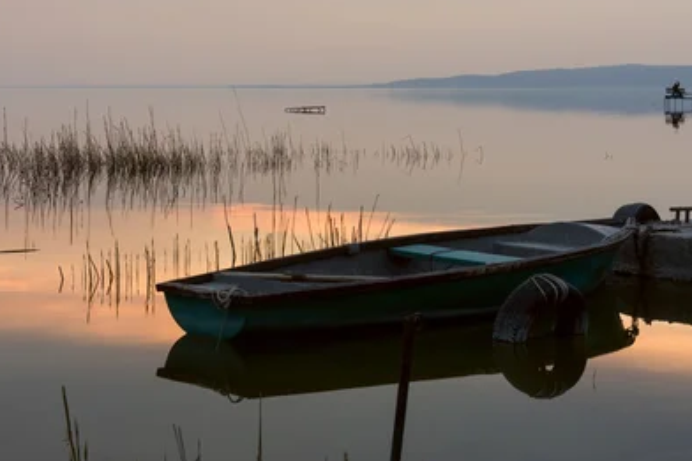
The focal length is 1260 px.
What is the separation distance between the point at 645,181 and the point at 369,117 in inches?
1320

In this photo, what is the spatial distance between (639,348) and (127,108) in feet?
218

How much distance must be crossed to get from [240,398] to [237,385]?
0.25 m

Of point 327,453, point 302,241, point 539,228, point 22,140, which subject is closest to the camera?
point 327,453

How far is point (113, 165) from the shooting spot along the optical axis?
19.9 m

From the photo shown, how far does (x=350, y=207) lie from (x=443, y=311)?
952 centimetres

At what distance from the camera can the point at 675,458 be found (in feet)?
20.2

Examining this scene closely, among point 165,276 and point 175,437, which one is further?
point 165,276

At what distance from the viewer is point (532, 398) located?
7410 millimetres

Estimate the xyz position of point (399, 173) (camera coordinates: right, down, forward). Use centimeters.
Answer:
(101, -106, 2363)

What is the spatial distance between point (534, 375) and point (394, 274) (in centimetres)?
200

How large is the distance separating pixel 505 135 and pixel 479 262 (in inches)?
1142

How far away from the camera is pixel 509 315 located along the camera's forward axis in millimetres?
8366

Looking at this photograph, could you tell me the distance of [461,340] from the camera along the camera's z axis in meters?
8.66

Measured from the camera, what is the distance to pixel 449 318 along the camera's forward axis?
8851mm

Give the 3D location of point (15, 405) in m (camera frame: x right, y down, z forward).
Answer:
(-1.86, 0.98, 7.11)

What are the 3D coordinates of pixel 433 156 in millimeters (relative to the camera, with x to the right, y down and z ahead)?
(1923, -1632, 27803)

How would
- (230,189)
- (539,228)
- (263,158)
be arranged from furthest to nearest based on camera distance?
(263,158) > (230,189) > (539,228)

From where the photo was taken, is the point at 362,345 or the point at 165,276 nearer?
the point at 362,345

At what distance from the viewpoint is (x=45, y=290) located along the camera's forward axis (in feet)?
34.9

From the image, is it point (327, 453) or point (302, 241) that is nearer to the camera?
point (327, 453)

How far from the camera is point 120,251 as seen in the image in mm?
13238

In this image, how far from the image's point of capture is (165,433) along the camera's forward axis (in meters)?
6.53
